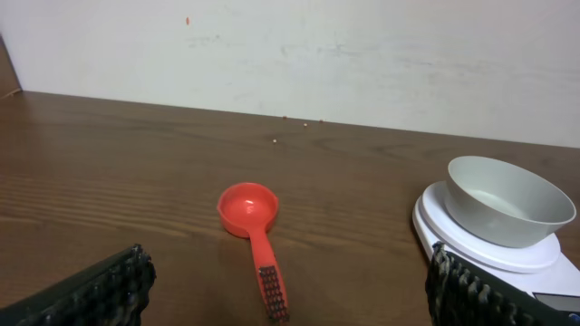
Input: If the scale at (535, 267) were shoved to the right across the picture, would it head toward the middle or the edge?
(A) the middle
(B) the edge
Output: B
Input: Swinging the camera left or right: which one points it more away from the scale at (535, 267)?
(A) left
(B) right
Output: A
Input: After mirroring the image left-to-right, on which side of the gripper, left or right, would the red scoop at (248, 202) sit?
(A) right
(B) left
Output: A
